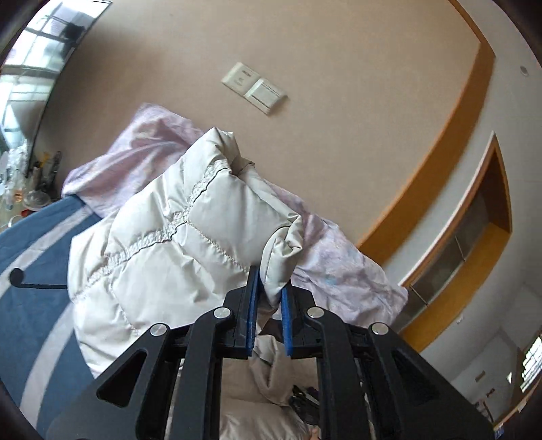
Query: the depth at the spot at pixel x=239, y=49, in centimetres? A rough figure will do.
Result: 46 cm.
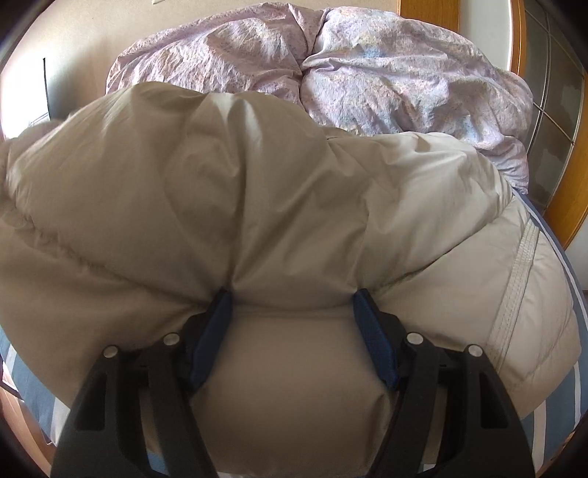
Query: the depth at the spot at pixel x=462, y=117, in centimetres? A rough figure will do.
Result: 30 cm.
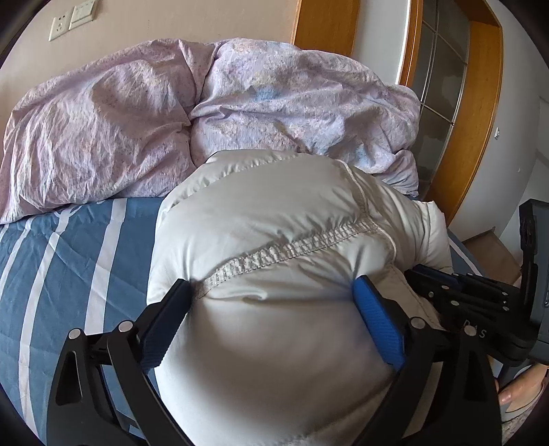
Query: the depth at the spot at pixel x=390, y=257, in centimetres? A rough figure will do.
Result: 13 cm.
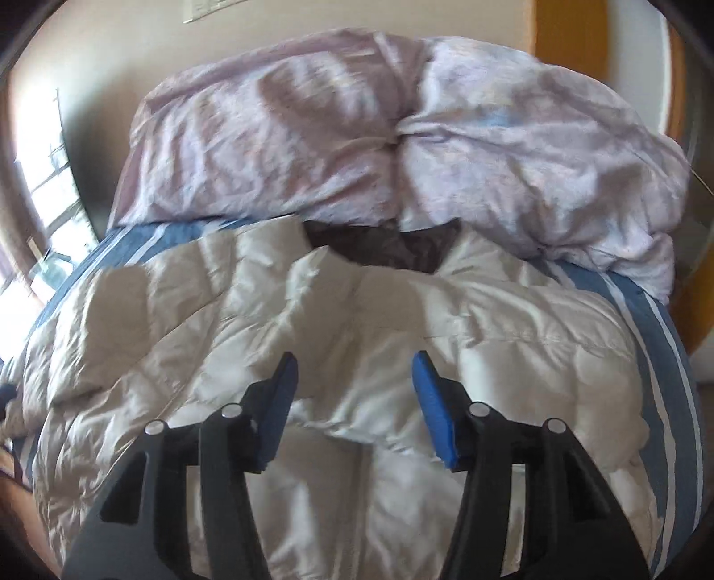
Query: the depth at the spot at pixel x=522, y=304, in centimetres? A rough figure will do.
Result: 21 cm.
